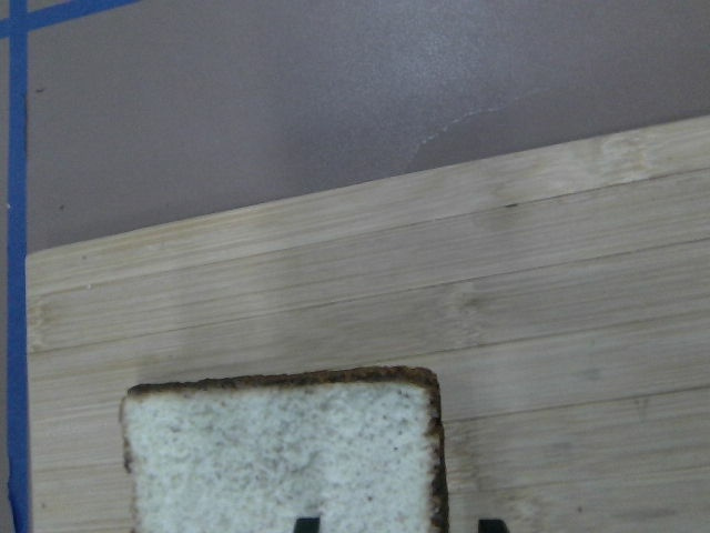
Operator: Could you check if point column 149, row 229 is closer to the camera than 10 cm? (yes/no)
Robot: no
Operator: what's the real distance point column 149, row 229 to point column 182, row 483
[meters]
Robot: ~0.097 m
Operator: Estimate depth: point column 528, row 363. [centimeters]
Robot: ~17.0 cm
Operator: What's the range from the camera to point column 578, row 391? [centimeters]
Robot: ~16.6 cm
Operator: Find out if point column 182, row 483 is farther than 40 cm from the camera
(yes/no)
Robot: no
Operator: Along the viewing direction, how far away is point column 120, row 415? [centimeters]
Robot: ~18.4 cm
